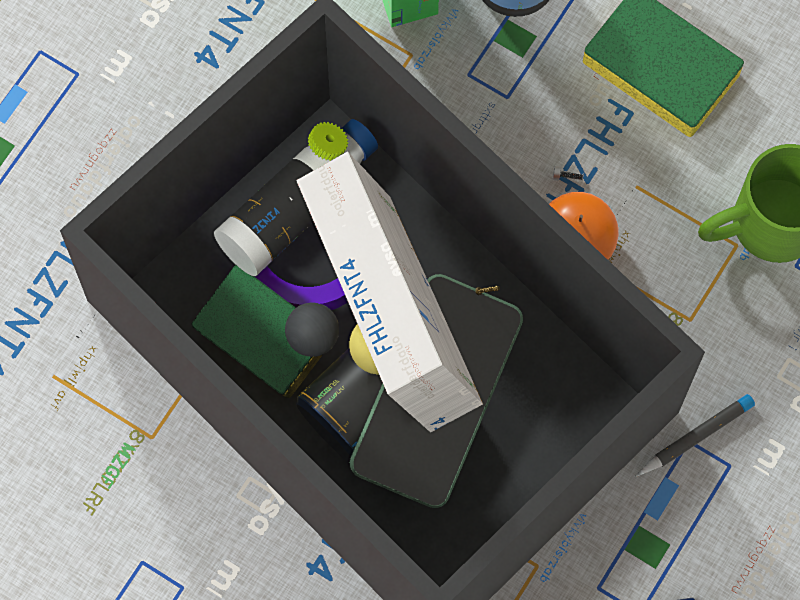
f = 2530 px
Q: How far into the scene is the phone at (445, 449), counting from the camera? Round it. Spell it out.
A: Six feet.
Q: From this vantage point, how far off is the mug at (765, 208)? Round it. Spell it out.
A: Six feet.
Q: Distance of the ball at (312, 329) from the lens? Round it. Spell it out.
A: Six feet.
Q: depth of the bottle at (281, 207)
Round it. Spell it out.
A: Six feet.
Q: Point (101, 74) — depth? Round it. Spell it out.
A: Seven feet.
